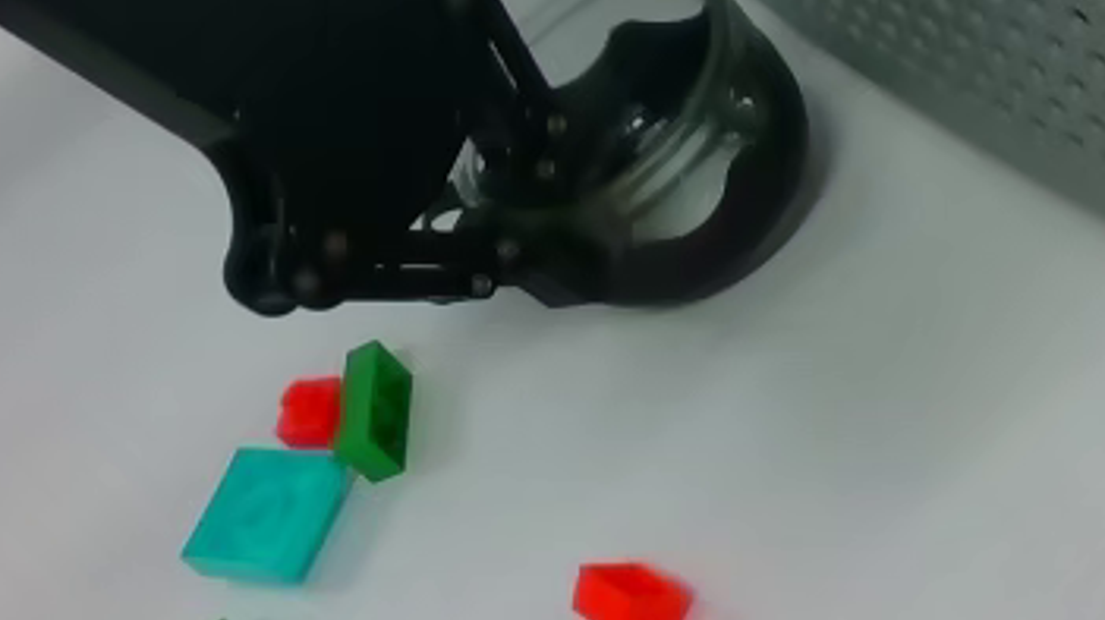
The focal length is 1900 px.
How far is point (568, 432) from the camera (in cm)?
42.1
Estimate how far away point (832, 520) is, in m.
0.365
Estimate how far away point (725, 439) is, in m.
0.395
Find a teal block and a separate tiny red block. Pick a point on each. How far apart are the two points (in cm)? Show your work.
Teal block: at (259, 533), depth ≈ 44.0 cm
Separate tiny red block: at (637, 605), depth ≈ 36.3 cm
Offset across the image ≈ 8.5 cm
Depth offset = 44.0 - 36.3 = 7.7 cm
Distance = √(offset across the image² + depth offset²) = √(8.5² + 7.7²) = 11.5 cm
